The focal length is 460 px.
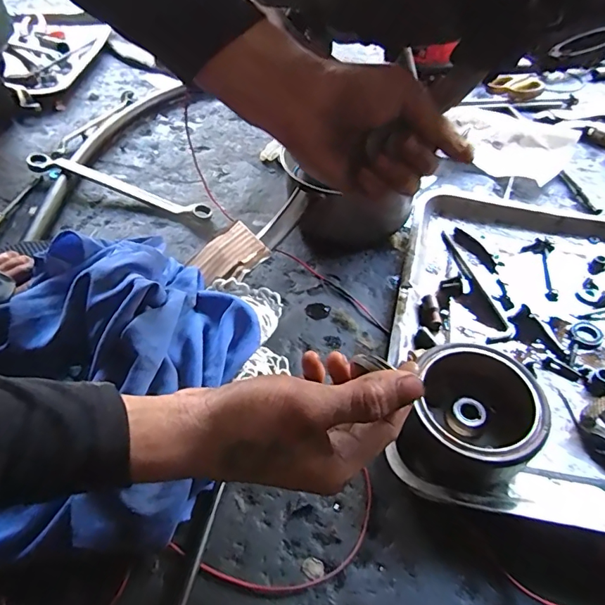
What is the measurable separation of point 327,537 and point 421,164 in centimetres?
27.7

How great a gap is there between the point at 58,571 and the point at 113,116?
677mm

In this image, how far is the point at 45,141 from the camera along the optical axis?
0.730 meters

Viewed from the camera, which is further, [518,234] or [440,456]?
[518,234]

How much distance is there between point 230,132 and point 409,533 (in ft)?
2.056

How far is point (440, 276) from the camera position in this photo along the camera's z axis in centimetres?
51.6

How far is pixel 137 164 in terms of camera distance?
0.679m

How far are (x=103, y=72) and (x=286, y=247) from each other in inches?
23.79

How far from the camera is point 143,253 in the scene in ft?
1.381

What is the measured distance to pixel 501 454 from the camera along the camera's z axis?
333mm

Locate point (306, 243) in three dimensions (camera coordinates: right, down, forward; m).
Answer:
(0.005, -0.073, 0.568)

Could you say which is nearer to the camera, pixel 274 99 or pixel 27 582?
pixel 274 99

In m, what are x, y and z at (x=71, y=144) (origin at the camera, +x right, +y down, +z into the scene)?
(-0.350, -0.239, 0.703)

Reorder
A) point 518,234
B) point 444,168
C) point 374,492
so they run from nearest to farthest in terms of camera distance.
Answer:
point 374,492 → point 518,234 → point 444,168

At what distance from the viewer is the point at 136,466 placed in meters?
0.209

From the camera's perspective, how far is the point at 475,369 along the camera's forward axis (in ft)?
1.315

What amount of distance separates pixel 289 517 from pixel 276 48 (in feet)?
1.071

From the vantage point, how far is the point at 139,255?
0.418 m

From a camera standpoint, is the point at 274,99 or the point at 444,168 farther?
the point at 444,168

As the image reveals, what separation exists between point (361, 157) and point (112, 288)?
0.770 ft

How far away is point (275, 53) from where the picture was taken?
274 mm

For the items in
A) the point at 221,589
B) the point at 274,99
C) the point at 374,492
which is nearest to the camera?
the point at 274,99

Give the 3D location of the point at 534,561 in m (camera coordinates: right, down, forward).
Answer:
(0.167, 0.186, 0.334)
